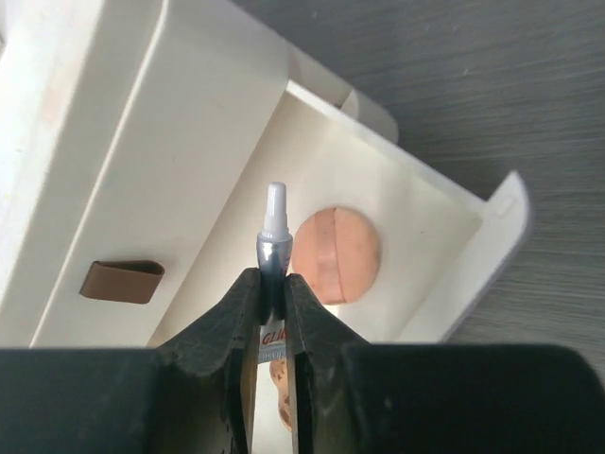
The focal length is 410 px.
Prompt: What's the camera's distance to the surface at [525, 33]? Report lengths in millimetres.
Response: about 285 millimetres

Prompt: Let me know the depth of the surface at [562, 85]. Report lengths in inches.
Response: about 11 inches

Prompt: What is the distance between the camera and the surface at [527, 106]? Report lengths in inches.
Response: about 11 inches

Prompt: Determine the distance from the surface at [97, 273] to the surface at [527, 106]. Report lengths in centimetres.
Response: about 28 centimetres

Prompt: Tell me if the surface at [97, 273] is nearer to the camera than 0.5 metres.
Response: yes

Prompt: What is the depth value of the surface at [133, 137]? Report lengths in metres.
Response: about 0.16 metres

